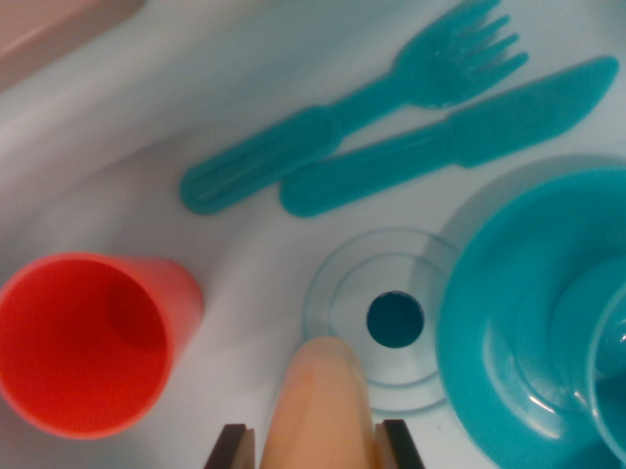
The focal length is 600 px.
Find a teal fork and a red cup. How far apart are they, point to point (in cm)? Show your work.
Teal fork: at (451, 63), depth ≈ 17.5 cm
Red cup: at (96, 327), depth ≈ 17.4 cm
Difference in the image plane ≈ 12.9 cm
Depth difference = 17.5 - 17.4 = 0.1 cm
Total distance = √(difference in the image plane² + depth difference²) = √(12.9² + 0.1²) = 12.9 cm
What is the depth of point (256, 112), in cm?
17.8
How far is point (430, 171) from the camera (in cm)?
18.1
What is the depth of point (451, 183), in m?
0.181
